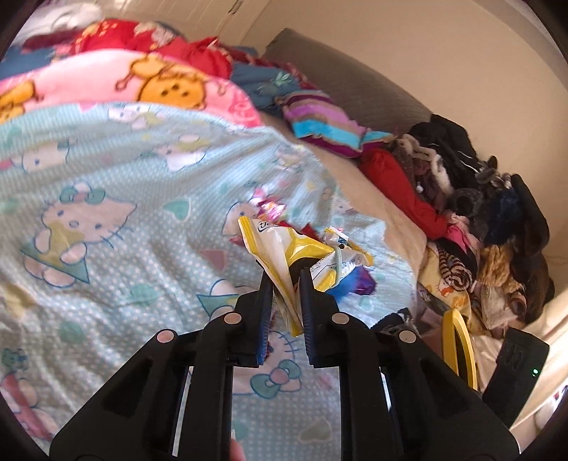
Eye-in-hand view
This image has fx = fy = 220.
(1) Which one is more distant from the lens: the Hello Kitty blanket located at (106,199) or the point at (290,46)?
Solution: point at (290,46)
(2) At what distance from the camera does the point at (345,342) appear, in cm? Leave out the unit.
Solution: 6.7
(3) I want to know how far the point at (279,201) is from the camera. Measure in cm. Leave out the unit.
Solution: 32.0
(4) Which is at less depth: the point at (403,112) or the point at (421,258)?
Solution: point at (421,258)
